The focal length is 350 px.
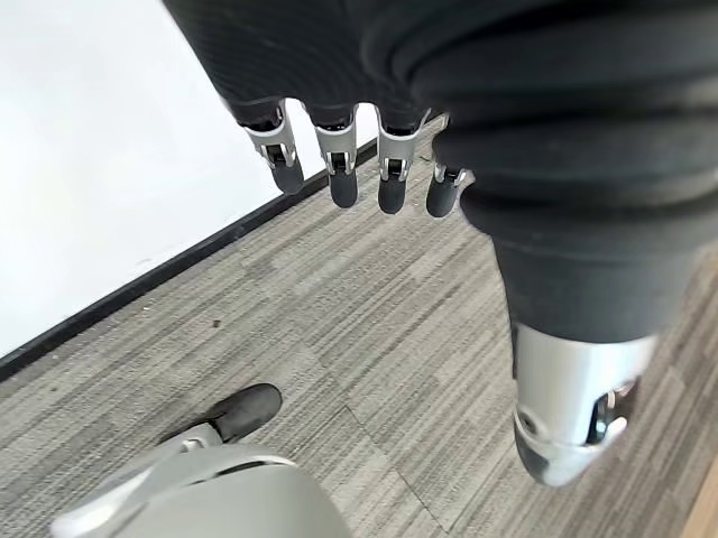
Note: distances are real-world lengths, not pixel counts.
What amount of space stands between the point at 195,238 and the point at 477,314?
55.9 cm

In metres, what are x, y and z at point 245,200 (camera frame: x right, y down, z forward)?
(-0.194, -0.143, 0.568)

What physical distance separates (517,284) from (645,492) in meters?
1.112

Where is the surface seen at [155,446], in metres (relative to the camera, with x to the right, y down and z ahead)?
(-0.277, 0.208, 0.468)

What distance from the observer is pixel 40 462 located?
0.464m

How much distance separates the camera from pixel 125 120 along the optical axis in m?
0.352

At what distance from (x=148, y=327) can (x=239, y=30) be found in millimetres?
569

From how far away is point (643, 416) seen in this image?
88.8 cm

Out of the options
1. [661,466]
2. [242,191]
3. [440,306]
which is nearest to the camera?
[242,191]

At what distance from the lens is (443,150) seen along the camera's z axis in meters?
0.068

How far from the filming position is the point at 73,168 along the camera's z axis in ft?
1.152

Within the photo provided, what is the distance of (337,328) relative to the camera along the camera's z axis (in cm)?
63.6

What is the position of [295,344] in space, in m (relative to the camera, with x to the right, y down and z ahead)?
(-0.120, 0.095, 0.605)

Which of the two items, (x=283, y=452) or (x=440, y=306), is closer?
(x=283, y=452)

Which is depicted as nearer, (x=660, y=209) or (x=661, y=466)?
(x=660, y=209)

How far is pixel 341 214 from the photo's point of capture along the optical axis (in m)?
0.687

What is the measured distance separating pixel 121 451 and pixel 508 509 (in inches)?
26.79

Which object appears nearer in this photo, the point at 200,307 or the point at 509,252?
the point at 509,252

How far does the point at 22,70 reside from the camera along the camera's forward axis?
0.884 feet

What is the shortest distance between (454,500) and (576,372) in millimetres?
704

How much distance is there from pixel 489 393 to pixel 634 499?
47.4 cm

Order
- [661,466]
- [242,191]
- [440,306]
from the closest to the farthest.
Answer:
1. [242,191]
2. [440,306]
3. [661,466]

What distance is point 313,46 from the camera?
2.69 inches
